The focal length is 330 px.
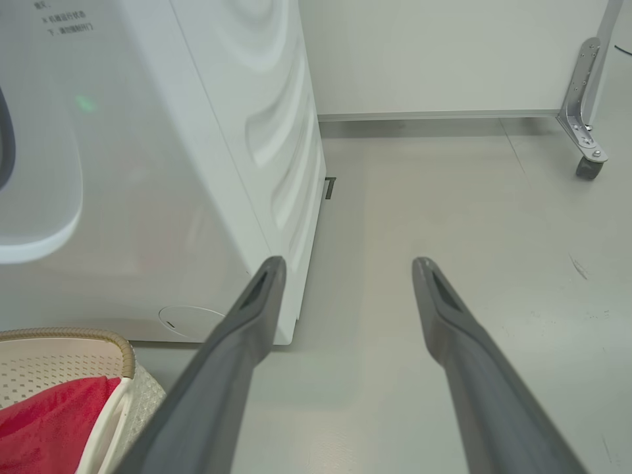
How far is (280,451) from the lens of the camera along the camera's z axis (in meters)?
0.387

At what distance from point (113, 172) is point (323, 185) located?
0.562m

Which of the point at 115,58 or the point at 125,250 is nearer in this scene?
the point at 115,58

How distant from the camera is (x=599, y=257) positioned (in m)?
0.507

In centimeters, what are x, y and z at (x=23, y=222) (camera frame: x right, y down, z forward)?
(-30.9, -1.5, 34.9)

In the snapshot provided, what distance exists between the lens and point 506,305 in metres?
0.477

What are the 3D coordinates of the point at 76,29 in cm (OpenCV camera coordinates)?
(-13.9, -12.1, 19.7)

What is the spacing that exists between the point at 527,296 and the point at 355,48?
24.34 inches

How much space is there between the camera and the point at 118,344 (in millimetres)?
361

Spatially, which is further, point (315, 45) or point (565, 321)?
point (315, 45)

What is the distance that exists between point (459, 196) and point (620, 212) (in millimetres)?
299

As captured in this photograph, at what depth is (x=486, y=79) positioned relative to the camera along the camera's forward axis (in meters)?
0.715

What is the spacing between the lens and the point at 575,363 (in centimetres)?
39.4

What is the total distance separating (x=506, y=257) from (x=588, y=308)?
14.3 cm

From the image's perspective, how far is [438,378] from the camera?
41.7cm

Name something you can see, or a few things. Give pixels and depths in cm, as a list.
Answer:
- white panel (441,52): 69.9 cm
- castor (586,168): 63.1 cm
- basket (14,369): 43.3 cm
- washer (191,131): 24.2 cm

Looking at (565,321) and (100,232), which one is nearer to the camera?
(100,232)

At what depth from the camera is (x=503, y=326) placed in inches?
17.76
